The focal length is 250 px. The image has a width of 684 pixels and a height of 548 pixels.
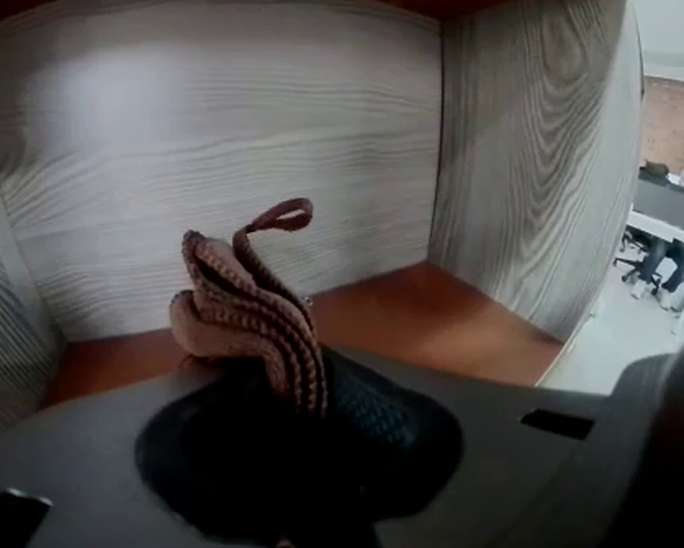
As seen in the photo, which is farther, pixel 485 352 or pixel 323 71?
pixel 485 352

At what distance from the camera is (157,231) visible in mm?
109

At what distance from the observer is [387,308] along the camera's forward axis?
0.577 feet

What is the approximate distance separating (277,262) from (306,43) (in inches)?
5.29

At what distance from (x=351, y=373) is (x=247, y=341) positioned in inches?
1.57

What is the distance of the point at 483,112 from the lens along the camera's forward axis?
0.14 m

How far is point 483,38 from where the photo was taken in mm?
112

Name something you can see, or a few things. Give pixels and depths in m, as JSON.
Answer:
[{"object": "folded brown cloth", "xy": [249, 313], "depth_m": 0.088}, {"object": "red floor", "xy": [429, 321], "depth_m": 0.165}]

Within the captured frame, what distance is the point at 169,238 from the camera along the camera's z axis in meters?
0.11

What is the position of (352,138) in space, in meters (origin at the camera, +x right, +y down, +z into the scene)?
(0.009, -0.084, 0.140)

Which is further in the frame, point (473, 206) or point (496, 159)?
point (473, 206)

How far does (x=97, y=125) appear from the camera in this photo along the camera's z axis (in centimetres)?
6.7

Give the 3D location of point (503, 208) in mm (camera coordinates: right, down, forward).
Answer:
(112, -40, 155)

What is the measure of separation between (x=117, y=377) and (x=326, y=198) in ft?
0.57

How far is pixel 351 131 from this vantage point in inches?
5.39

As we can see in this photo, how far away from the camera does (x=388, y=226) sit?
0.623ft

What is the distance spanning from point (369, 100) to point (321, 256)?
0.357 ft

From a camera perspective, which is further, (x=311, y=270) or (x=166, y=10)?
(x=311, y=270)
